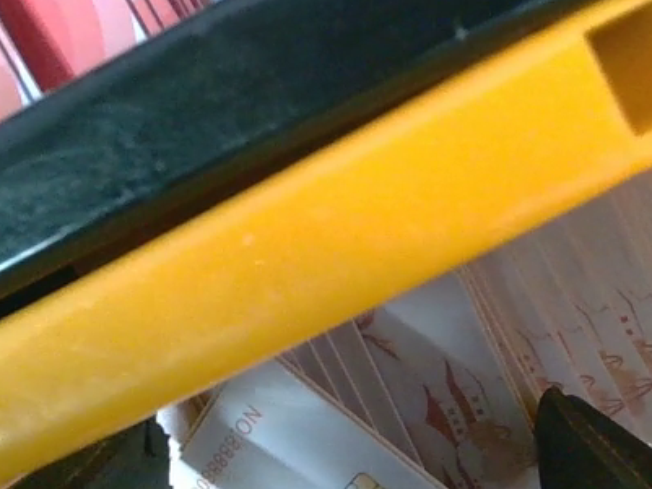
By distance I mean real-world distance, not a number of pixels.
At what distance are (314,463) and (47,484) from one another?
0.127 feet

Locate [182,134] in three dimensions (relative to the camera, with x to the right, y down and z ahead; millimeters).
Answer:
(-9, -7, 39)

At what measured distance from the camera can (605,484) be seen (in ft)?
0.226

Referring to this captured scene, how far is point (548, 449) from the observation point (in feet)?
0.286

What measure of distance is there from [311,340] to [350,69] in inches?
2.63

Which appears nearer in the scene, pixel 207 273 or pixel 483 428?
pixel 207 273

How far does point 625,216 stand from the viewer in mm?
94

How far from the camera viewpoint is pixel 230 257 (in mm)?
39

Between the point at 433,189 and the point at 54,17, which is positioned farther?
the point at 54,17

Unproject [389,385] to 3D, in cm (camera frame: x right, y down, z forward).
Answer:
(1.0, 2.2, 9.9)

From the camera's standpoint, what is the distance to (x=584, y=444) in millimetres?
75

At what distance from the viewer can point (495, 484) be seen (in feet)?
0.328

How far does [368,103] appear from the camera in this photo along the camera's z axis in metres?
0.037

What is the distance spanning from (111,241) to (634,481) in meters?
0.058

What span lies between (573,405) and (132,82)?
73 mm

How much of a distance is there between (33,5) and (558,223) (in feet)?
0.287

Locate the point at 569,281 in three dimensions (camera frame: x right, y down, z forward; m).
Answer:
(0.037, 0.006, 0.096)

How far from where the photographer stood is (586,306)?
0.096 meters

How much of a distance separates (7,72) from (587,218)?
0.304 feet

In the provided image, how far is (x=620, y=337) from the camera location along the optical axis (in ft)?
0.316

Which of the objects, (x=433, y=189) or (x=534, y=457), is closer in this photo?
(x=433, y=189)
